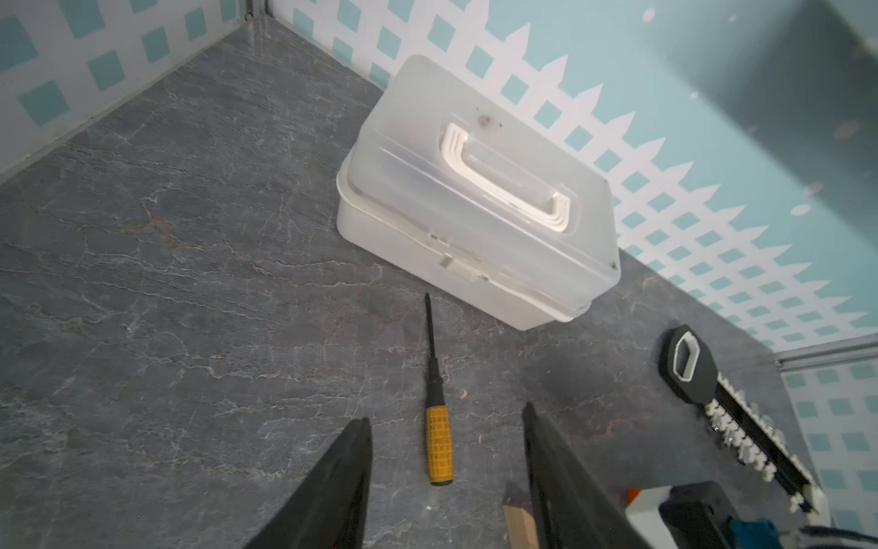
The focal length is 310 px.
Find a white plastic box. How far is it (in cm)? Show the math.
Pixel: (468, 201)
Opposite edges: (360, 131), (604, 291)
Size in pixels = sqrt((604 - 360)^2 + (291 - 131)^2) = 292 px
True size: about 24.1 cm
Depth = focal length * true size / size in pixels = 310 * 24.1 / 292 = 25.6 cm
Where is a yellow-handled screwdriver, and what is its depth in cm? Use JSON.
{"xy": [440, 454], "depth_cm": 25.3}
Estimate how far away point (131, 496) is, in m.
0.18
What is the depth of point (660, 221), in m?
0.54
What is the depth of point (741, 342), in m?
0.63
